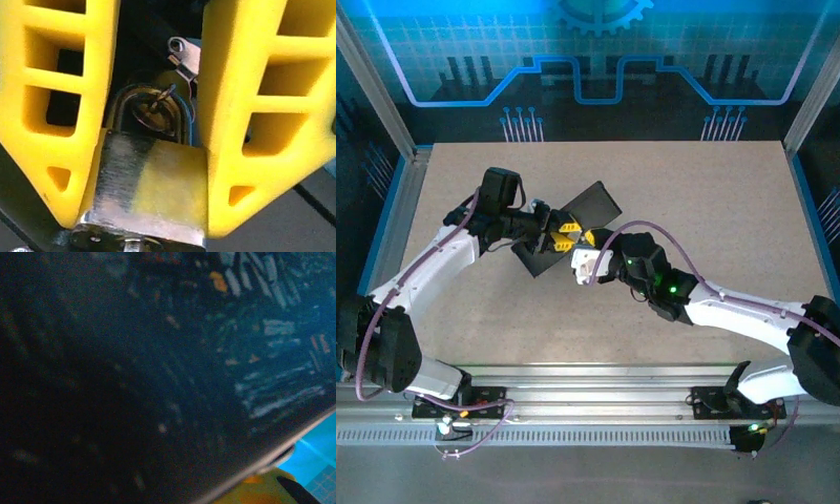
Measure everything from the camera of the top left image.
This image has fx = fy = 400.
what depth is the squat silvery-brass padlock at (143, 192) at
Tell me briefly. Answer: The z-distance from the camera to the squat silvery-brass padlock at (143, 192) is 0.084 metres.
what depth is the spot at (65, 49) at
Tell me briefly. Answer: The z-distance from the camera to the spot at (65, 49) is 0.073 metres.
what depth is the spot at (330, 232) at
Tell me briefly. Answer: The z-distance from the camera to the spot at (330, 232) is 0.138 metres.
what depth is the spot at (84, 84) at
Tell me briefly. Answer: The z-distance from the camera to the spot at (84, 84) is 0.070 metres.
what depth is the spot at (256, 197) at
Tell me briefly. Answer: The z-distance from the camera to the spot at (256, 197) is 0.084 metres.
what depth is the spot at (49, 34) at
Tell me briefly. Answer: The z-distance from the camera to the spot at (49, 34) is 0.068 metres.
